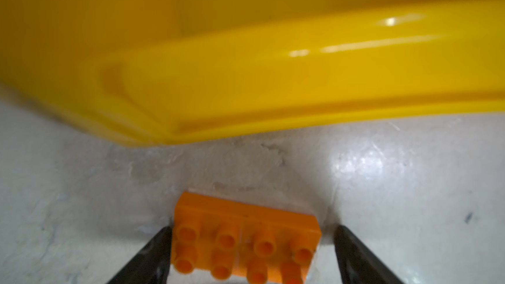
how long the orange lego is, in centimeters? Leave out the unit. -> 5.9
